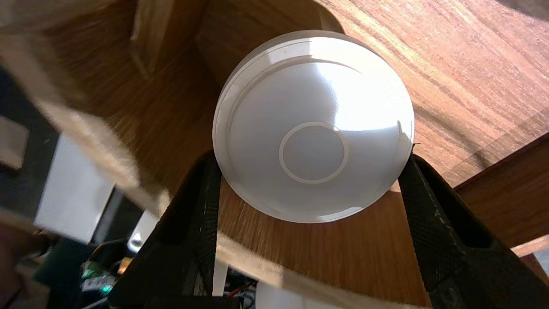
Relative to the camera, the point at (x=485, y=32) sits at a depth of 6.3 inches.
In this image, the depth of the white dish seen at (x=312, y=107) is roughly 3.5 inches.
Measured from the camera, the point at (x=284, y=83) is 3.4 inches away.
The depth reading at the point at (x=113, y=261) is 13.3 inches.
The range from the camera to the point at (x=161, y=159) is 5.5 inches.
